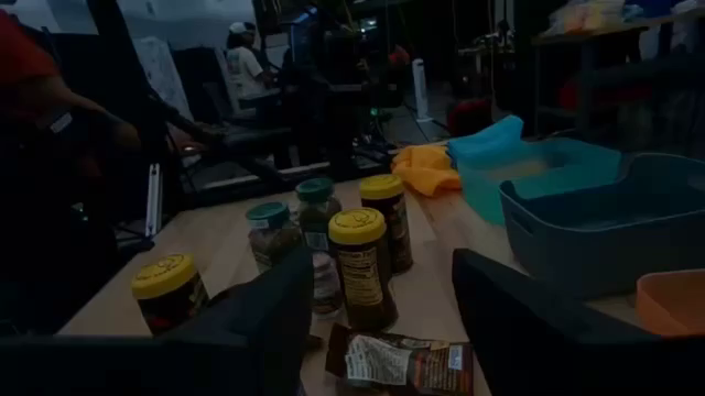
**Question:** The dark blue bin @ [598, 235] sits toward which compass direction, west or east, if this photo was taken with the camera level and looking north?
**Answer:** east

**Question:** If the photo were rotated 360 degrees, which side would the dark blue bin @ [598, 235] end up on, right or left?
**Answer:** right

